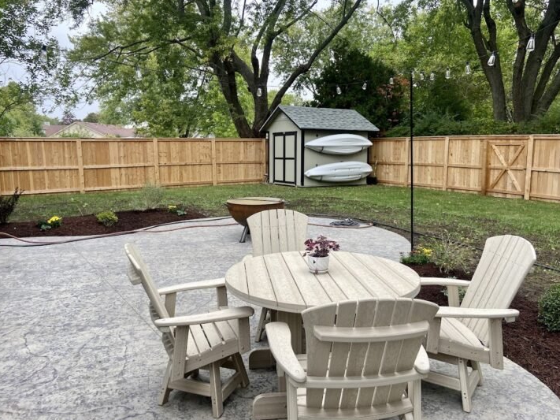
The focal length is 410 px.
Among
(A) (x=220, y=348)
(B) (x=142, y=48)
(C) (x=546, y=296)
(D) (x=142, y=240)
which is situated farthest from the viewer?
(B) (x=142, y=48)

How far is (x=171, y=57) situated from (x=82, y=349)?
15.4 m

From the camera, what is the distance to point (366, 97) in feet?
59.9

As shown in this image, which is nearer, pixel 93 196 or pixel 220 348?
pixel 220 348

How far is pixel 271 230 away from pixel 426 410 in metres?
1.89

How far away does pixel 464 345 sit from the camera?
2128 millimetres

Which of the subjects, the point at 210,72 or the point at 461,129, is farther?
the point at 210,72

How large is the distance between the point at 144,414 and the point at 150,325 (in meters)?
1.20

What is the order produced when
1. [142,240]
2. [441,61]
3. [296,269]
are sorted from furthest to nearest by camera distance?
[441,61] → [142,240] → [296,269]

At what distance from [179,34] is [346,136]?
862 centimetres

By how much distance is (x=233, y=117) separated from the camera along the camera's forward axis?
18.1 metres

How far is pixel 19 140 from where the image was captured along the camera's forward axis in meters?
12.0

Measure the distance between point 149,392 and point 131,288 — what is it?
2.05 m

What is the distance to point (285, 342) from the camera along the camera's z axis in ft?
5.91

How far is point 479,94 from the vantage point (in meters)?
23.9

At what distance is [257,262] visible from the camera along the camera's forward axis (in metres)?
2.71

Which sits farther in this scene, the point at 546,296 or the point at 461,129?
the point at 461,129

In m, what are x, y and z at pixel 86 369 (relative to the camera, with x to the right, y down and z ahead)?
(-1.22, 1.00, 2.60)

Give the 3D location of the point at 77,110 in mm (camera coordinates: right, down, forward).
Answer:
(-8709, -4270, 17890)

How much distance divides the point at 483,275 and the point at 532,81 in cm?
1537

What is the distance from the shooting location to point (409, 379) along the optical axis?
1624 millimetres

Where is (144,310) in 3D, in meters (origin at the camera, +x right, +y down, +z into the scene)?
(-1.17, 0.87, 3.58)

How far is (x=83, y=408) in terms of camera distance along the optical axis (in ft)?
7.17
